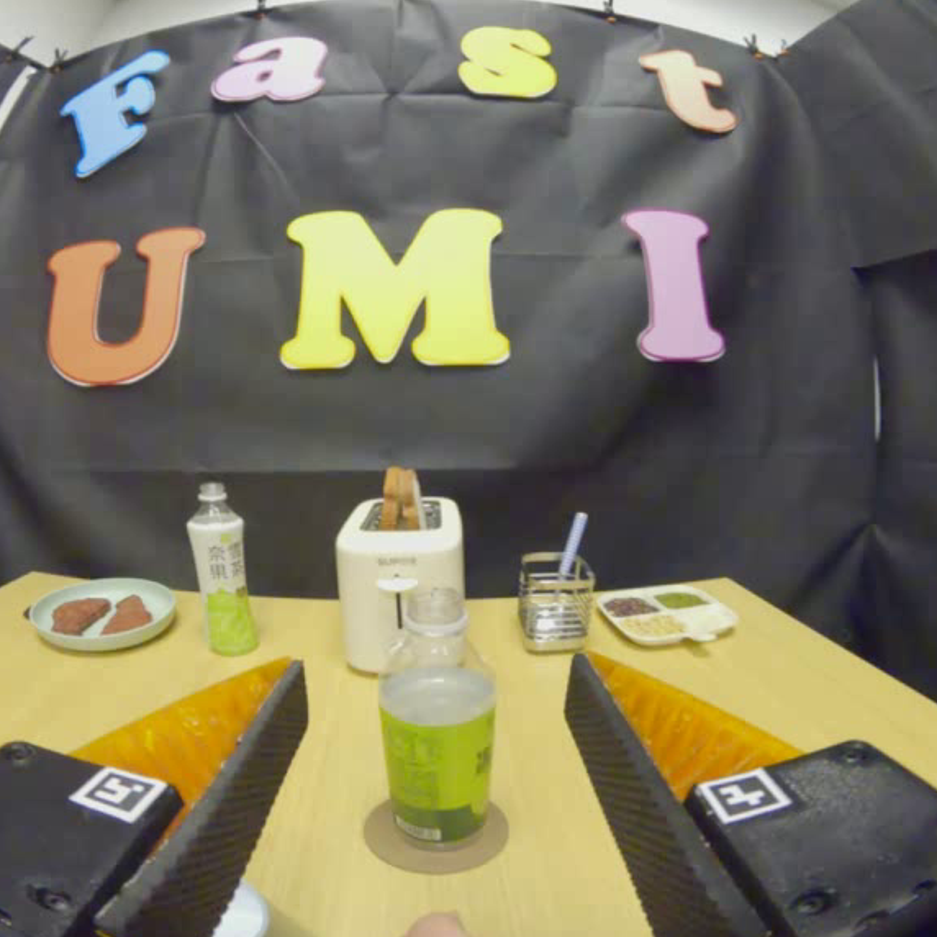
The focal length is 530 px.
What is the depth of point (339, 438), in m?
0.77
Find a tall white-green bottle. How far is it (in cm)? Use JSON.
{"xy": [220, 567], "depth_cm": 50.9}
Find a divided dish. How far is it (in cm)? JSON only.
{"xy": [665, 615], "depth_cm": 59.5}
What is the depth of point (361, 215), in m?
0.75
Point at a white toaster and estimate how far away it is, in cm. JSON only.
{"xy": [398, 575], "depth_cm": 47.9}
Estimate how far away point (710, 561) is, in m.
0.81
